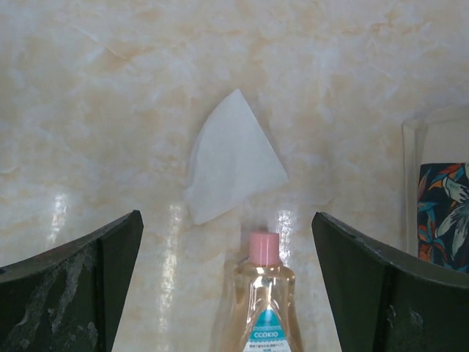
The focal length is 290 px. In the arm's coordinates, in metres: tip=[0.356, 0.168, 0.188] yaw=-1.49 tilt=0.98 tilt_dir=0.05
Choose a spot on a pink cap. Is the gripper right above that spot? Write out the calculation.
Pink cap: at (264, 246)
Spot straight below the gripper: (221, 213)
Offset right in the image ≈ 0.043 m
Offset up in the image ≈ -0.032 m
Image right, in the arm's axes = (cos(yaw), sin(yaw)) = (cos(-1.49), sin(-1.49)) = (0.081, -0.997)
Image up, in the arm's axes = (-sin(yaw), cos(yaw)) = (0.997, 0.081)
Move = offset right · image right + offset up · image up = 0.043 · (0.081, -0.997) + (-0.032) · (0.997, 0.081) = (-0.028, -0.045) m
Goal = tip + move = (0.356, 0.168) + (-0.028, -0.045) = (0.328, 0.123) m
Distance to move = √((-0.028)² + (-0.045)²) = 0.053 m
Lined up (within 0.02 m)? 0.053 ≥ 0.02, so no
